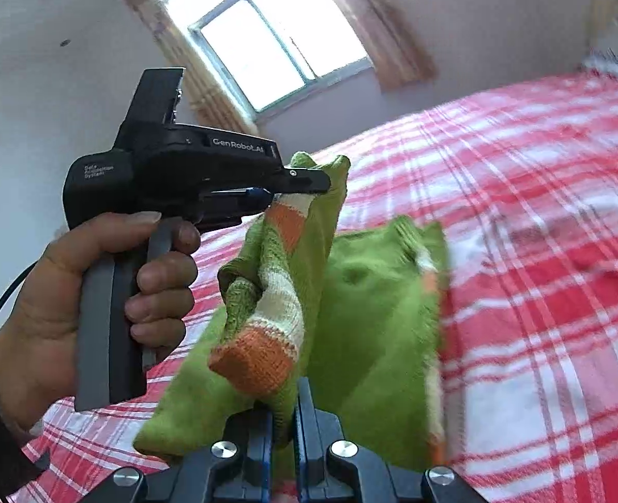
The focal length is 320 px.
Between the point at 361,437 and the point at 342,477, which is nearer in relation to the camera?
the point at 342,477

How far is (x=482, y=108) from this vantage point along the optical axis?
2.334 feet

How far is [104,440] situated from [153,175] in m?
0.284

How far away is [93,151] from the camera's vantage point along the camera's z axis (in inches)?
79.63

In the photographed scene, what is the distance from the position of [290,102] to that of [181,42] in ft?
2.933

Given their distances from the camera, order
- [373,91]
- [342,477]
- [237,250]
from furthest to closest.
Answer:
[373,91] > [237,250] > [342,477]

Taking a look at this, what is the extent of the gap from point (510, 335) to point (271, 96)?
218.5 centimetres

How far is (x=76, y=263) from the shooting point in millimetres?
114

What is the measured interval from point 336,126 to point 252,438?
2.028 m

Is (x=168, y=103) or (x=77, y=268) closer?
(x=77, y=268)

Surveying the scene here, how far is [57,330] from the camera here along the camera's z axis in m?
0.110

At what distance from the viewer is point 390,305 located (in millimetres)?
200

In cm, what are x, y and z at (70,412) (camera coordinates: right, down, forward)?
(-34.0, 21.7, 31.3)

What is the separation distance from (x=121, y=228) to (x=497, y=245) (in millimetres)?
259

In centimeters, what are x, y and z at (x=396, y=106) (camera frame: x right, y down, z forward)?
(53.4, -88.3, 172.7)

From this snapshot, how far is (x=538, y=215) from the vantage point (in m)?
0.225

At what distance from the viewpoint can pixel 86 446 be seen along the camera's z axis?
0.754ft

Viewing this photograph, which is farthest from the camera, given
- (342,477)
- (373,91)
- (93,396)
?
(373,91)

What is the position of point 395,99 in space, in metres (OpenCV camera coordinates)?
(0.530, -0.924, 1.706)

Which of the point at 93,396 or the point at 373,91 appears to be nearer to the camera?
the point at 93,396

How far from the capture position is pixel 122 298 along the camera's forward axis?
0.408ft

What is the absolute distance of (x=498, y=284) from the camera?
0.193m

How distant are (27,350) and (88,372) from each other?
0.036 m
